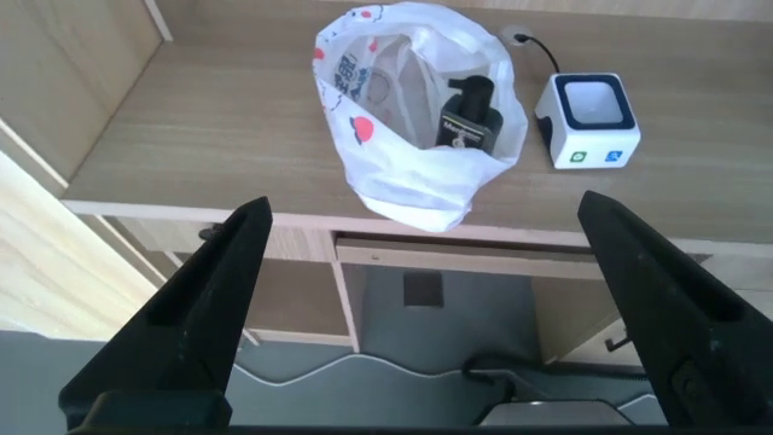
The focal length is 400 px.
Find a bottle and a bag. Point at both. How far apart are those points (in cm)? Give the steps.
Bottle: pixel (471, 121), depth ≈ 40.8 cm
Bag: pixel (393, 48), depth ≈ 60.0 cm
Offset in the image plane ≈ 17.9 cm
Depth offset = 60.0 − 40.8 = 19.2 cm
Total distance = √(offset in the image plane² + depth offset²) = √(17.9² + 19.2²) = 26.2 cm
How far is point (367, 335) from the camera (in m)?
1.093
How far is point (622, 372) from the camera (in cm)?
104.7
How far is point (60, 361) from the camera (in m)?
1.065
